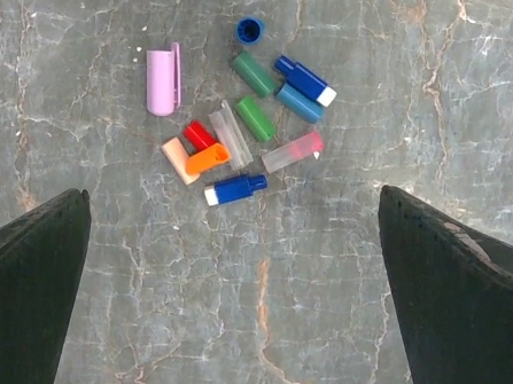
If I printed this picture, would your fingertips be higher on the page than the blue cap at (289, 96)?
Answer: no
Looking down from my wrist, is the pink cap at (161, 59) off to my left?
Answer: yes
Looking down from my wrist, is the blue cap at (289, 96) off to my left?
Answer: no
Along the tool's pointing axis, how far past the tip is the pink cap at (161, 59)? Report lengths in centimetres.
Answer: 14.3 cm
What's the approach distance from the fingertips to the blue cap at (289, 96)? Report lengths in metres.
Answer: 0.131 m
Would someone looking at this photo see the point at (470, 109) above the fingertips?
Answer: yes
